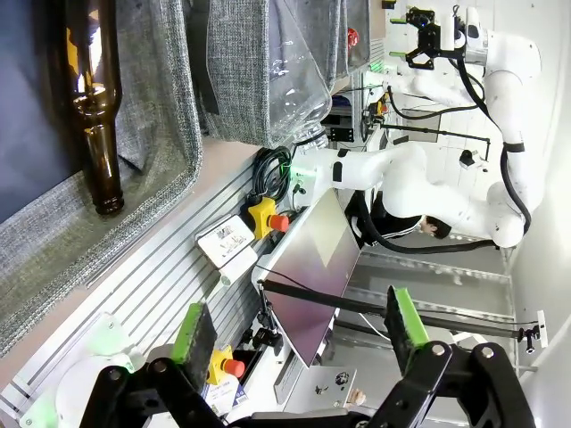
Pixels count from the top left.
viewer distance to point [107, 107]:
7.7 inches
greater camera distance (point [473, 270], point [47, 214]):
Point [473, 270]
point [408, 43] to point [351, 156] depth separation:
60.6 inches
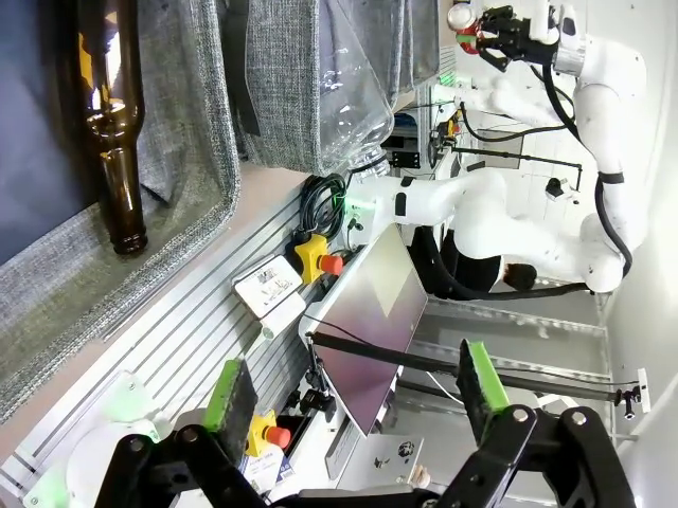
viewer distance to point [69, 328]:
6.4 inches
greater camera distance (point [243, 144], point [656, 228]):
Point [656, 228]
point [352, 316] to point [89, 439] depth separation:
22.7 inches
